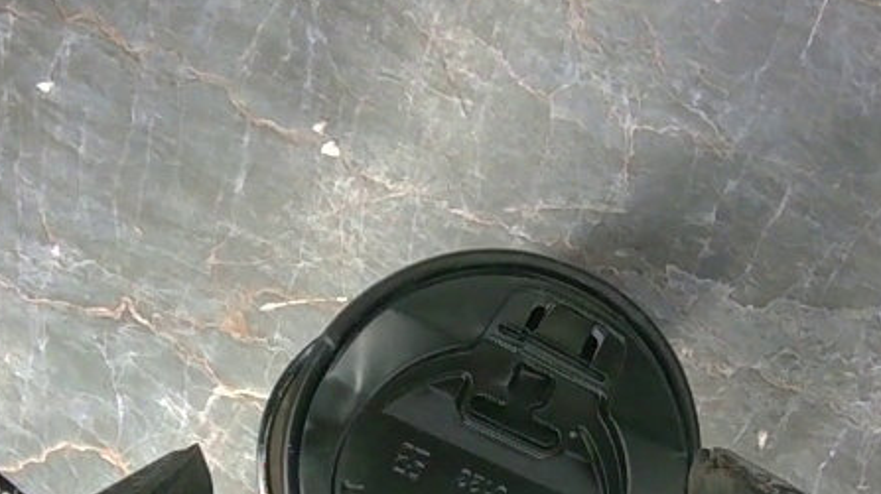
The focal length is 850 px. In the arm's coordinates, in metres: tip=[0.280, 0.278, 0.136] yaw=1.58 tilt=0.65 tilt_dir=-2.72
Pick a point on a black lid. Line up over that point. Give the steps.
Black lid: pixel (481, 432)
Going straight down, the gripper lands at: (480, 424)
Offset right in the picture: about 0.001 m
Offset up in the picture: about -0.002 m
Picture right, in the arm's axes = (cos(yaw), sin(yaw)) = (cos(1.58), sin(1.58)) = (-0.009, 1.000)
Picture up, in the arm's axes = (-sin(yaw), cos(yaw)) = (-1.000, -0.009)
Move = offset right * picture right + offset up * picture up = 0.001 * (-0.009, 1.000) + (-0.002) * (-1.000, -0.009) = (0.002, 0.001) m
New position = tip + move = (0.280, 0.278) + (0.002, 0.001) = (0.282, 0.279) m
Length of the move = sqrt(0.002^2 + 0.001^2) = 0.002 m
Already lined up (within 0.02 m)? 0.002 < 0.02, so yes
